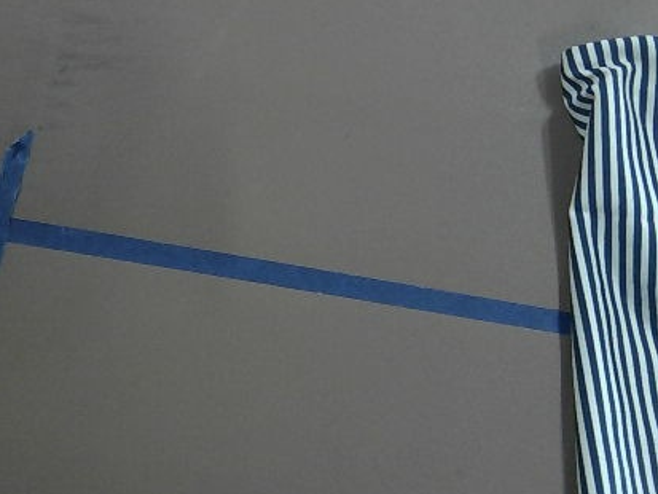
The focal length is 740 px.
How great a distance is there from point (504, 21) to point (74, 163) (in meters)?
0.20

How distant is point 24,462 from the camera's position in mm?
285

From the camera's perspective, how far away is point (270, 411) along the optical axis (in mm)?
300

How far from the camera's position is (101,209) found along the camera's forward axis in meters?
0.30

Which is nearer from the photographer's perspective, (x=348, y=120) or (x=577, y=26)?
(x=348, y=120)

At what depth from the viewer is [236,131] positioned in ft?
1.04

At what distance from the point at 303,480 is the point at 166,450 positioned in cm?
5.5

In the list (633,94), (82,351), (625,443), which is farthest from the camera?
(633,94)

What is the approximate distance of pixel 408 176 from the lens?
32.4cm

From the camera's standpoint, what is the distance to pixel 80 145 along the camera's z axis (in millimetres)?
307

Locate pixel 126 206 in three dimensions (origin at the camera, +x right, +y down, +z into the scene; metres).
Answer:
(-0.083, -0.017, 0.305)

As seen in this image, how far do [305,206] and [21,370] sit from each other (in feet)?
0.42

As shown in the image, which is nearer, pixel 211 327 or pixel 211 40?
pixel 211 327

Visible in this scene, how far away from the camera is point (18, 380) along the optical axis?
28.9 cm

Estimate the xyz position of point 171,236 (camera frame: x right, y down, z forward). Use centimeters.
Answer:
(-6.5, -0.4, 30.6)

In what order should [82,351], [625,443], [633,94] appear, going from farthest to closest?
[633,94] → [625,443] → [82,351]

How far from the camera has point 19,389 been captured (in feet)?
0.95

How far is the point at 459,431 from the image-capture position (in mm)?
308

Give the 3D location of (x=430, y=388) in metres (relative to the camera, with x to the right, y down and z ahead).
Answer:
(0.042, 0.058, 0.310)

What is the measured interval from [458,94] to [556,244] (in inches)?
3.16

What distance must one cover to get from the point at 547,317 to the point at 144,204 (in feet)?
0.58

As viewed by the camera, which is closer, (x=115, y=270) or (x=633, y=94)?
(x=115, y=270)

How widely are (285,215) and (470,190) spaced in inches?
3.26
